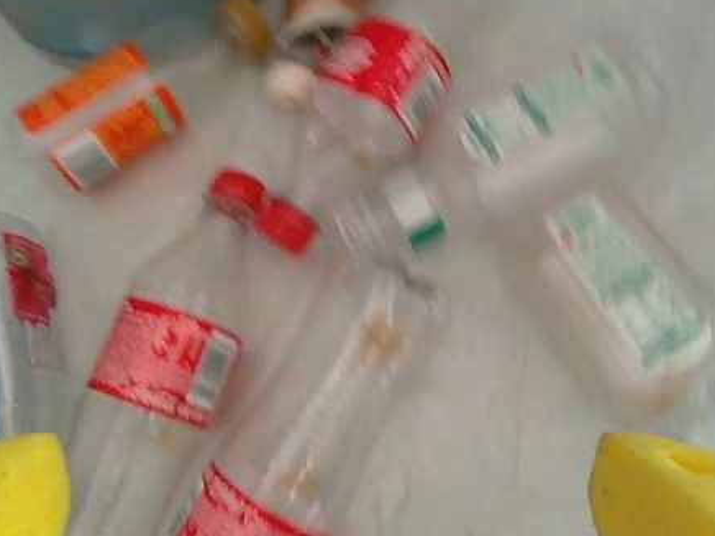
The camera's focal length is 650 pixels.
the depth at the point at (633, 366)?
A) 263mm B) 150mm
A
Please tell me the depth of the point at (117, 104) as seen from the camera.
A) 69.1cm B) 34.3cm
B
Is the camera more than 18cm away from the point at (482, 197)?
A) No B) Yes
B
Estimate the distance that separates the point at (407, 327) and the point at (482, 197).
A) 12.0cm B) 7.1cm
B
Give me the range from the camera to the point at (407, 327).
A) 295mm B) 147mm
A
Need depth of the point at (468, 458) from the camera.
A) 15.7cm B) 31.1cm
B
